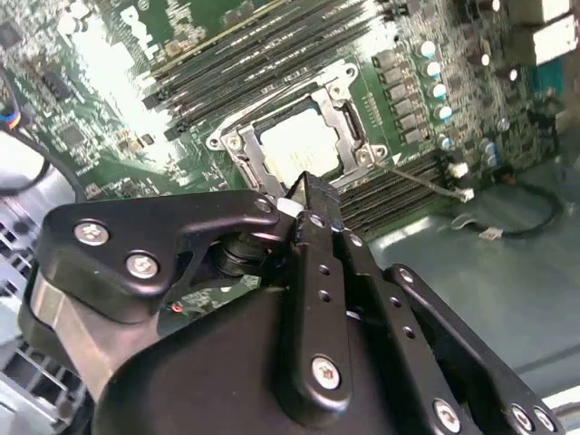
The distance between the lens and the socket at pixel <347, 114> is 8.9 inches.
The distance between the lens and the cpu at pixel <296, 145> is 9.0 inches.
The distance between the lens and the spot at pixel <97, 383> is 2.5 inches.
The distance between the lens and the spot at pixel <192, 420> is 2.1 inches.
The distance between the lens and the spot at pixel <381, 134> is 9.3 inches.
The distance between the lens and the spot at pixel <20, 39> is 7.7 inches.
